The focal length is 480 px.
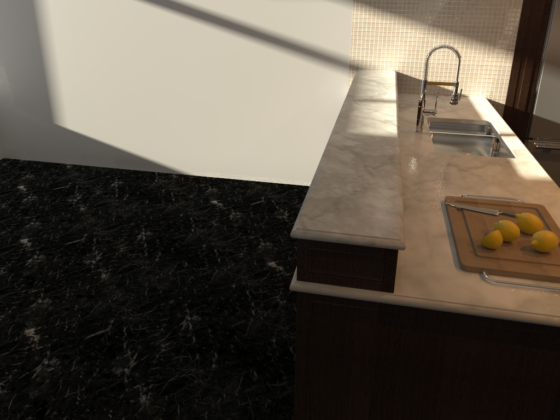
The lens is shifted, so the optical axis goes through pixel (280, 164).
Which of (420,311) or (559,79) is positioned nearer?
(420,311)

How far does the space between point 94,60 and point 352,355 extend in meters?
3.87

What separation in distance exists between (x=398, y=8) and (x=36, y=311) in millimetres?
3267

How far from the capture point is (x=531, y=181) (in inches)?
88.3

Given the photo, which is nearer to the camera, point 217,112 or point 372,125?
point 372,125

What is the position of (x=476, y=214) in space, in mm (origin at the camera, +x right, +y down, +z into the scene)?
(762, 193, 1873)

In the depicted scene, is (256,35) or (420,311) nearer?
(420,311)

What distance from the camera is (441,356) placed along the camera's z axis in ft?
4.89

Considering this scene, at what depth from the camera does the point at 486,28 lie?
12.1 feet

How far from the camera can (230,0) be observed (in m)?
4.04

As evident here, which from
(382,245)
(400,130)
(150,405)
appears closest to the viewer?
(382,245)

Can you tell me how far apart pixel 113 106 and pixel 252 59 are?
147cm

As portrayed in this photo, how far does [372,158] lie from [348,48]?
7.25 ft

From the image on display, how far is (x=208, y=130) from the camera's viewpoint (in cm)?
450

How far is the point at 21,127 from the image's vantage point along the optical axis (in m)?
4.93

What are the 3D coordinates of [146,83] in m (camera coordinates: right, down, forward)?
(-1.24, -0.75, 4.46)

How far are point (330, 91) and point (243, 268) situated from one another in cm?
175

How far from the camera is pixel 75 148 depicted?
488 centimetres

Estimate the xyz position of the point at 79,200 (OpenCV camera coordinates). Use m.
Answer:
(-1.71, 0.31, 4.13)

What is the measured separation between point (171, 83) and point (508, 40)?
2839 millimetres

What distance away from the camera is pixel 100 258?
3.28 meters

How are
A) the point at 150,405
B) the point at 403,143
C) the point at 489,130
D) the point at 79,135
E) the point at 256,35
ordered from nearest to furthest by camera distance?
the point at 150,405 < the point at 403,143 < the point at 489,130 < the point at 256,35 < the point at 79,135

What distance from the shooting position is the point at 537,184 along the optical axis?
221 cm
